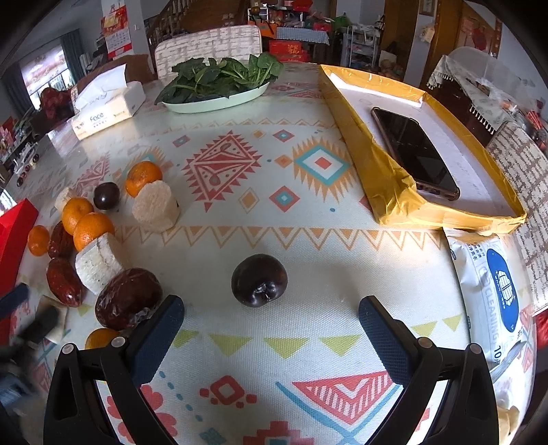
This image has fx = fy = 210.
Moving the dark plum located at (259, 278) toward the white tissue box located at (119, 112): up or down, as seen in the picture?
up
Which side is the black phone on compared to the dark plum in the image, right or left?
right
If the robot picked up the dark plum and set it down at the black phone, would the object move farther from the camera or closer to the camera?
farther
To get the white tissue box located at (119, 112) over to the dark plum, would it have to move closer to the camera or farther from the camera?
closer
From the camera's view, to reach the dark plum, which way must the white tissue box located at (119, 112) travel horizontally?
right
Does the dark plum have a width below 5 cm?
yes
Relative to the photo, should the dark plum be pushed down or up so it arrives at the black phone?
up
